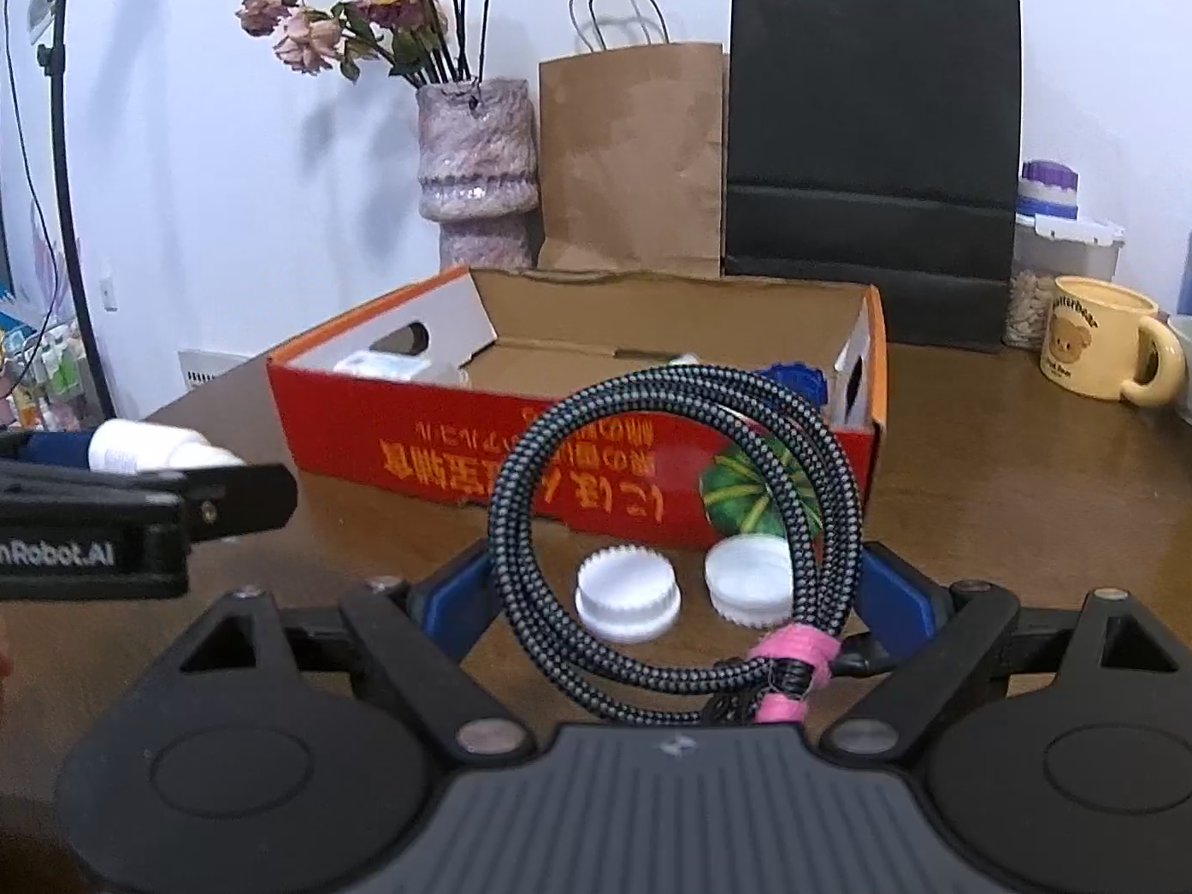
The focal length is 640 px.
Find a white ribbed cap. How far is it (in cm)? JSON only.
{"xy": [624, 587], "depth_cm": 23.1}
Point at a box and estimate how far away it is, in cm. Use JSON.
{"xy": [505, 343], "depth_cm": 51.8}
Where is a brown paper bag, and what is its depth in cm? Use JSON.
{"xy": [628, 169], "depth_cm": 59.2}
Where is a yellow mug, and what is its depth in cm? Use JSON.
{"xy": [1104, 328], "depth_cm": 40.1}
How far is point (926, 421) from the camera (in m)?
0.39
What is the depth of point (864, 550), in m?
0.13
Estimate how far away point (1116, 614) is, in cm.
7.3
